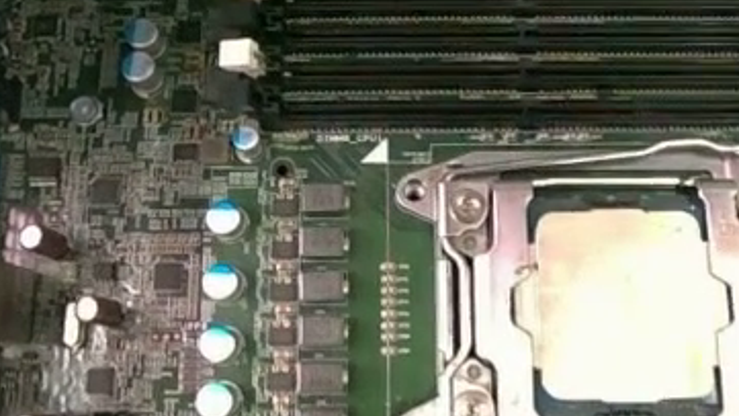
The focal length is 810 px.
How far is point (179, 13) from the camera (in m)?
0.211
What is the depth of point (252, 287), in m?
0.193
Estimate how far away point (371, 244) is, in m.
0.196
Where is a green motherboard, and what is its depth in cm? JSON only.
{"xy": [613, 138], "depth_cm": 20.2}
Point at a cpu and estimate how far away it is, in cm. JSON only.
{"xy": [617, 304], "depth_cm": 18.5}
